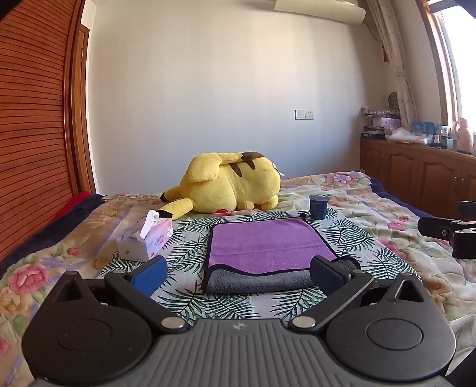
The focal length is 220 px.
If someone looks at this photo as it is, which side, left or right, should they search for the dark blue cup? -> right
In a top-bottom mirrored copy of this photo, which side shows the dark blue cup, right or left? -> right
